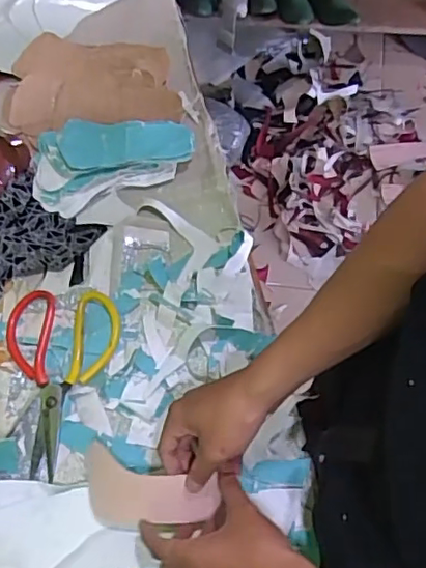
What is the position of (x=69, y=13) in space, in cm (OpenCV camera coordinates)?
(-20.0, -37.9, 84.5)

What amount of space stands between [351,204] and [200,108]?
2.976ft

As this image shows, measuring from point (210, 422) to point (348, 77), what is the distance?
1.519 meters

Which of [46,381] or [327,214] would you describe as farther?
[327,214]

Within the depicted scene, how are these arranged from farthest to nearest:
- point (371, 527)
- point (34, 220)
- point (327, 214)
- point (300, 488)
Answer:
point (327, 214) → point (34, 220) → point (300, 488) → point (371, 527)

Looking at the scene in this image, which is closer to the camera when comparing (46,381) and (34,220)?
(46,381)

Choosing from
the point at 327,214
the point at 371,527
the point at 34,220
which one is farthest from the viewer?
the point at 327,214

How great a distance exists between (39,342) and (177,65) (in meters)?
0.413

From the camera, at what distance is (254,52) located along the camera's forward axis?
1770 millimetres

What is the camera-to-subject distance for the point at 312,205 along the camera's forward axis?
1613mm

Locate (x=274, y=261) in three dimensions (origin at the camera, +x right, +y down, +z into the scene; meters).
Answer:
(0.158, -0.059, 1.563)

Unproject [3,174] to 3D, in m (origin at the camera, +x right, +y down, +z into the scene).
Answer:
(-0.254, -0.133, 0.734)

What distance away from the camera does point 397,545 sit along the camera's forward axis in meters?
0.409

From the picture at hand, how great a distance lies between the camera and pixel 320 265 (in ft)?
5.105

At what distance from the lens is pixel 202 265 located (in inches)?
28.54

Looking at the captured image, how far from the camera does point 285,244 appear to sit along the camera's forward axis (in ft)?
5.196

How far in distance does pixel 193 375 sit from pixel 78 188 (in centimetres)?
27.0

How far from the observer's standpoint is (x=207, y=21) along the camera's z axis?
1.642m

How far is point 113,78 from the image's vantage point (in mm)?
789

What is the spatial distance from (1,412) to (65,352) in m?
0.091

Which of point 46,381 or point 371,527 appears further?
point 46,381

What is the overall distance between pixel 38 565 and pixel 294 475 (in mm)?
268

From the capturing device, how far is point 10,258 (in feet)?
2.344
